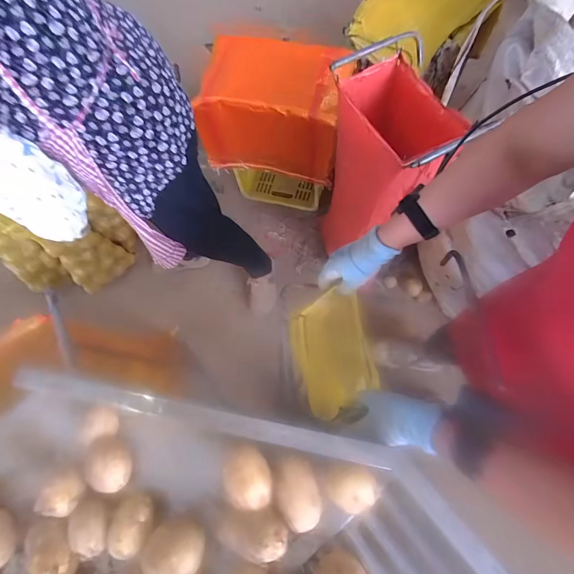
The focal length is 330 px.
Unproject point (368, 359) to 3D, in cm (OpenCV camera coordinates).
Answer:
(13.0, 11.5, 52.0)

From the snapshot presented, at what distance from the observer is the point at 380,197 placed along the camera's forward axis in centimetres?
83.2

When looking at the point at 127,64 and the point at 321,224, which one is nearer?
the point at 127,64

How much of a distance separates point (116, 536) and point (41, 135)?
0.607 m

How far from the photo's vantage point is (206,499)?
43.5 cm

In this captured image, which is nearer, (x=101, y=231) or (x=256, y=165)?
(x=256, y=165)

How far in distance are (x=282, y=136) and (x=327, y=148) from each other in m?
0.154

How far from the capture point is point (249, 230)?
4.534 feet

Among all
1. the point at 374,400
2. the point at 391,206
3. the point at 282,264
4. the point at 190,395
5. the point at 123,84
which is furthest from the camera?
the point at 282,264

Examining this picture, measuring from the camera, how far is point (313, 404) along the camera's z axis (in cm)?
51.5

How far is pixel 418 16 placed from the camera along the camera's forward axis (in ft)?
3.406

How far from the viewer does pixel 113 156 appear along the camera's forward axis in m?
0.592

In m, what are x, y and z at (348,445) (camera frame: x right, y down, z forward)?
(0.077, 0.199, 0.409)

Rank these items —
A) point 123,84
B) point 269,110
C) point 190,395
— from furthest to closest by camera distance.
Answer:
point 190,395, point 269,110, point 123,84

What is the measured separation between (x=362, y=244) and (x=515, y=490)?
0.338 m

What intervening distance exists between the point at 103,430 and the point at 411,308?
3.586 feet

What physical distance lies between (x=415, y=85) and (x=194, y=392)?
111.7 cm

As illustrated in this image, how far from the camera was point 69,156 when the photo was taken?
586mm

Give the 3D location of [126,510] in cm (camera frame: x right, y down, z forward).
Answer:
(-21.1, 29.5, 43.0)

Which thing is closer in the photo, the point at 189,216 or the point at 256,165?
the point at 189,216

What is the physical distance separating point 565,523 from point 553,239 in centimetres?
63.8

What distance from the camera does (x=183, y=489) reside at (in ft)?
1.458

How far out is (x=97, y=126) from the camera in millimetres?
546
